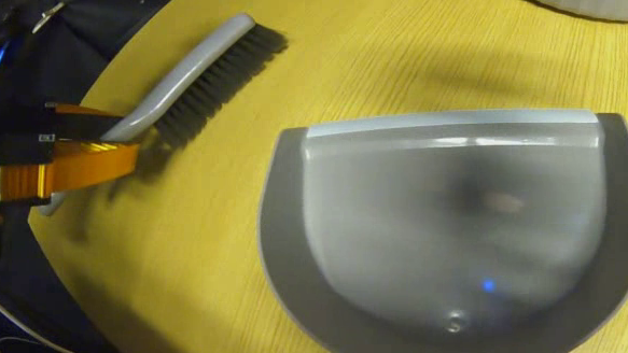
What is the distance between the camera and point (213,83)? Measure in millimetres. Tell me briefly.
Relative to the camera, point (213,83) sits at a depth of 282mm.
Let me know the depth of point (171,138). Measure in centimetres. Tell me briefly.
Seen from the camera, point (171,138) lies at a depth of 27.6cm.
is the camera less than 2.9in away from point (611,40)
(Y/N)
N.
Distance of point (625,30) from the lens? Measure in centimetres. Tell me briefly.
Point (625,30) lies at roughly 17.5cm from the camera.
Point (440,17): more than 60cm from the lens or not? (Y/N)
N.
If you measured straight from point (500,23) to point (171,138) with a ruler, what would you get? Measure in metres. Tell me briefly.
In the real scene, point (500,23) and point (171,138) are separated by 0.283m, point to point.
